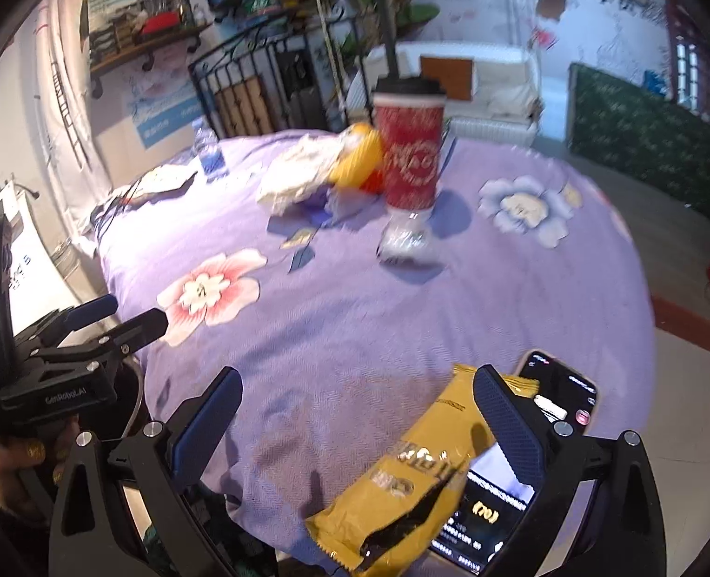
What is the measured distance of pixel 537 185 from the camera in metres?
0.328

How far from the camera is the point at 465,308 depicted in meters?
0.232

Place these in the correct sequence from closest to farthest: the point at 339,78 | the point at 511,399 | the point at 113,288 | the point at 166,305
the point at 511,399 → the point at 166,305 → the point at 113,288 → the point at 339,78

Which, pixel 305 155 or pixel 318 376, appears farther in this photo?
pixel 305 155

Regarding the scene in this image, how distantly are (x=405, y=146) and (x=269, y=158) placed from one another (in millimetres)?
491

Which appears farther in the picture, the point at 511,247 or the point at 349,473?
the point at 511,247

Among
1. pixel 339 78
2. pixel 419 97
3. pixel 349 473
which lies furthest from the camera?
pixel 339 78

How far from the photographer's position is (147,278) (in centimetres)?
36.6

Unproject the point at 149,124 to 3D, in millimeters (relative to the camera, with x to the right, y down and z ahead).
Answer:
(-1133, -902, 1078)

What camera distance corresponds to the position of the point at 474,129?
3.683 feet

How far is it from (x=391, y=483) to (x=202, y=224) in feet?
1.643

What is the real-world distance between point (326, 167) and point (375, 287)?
0.553ft

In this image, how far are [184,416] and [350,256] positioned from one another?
0.849 feet

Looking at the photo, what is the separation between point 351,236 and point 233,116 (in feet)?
4.722

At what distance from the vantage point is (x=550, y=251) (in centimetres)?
25.3

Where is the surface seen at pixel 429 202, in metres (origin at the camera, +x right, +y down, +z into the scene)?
(0.092, -0.106, 0.332)

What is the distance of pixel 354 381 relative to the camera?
8.04 inches

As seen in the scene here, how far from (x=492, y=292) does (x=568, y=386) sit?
112 mm

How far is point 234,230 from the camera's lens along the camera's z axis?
412mm

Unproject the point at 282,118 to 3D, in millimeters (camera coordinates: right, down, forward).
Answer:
(-351, -811, 1166)

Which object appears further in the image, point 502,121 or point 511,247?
point 502,121

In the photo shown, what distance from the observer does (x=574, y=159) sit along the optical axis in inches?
54.88

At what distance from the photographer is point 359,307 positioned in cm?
25.5
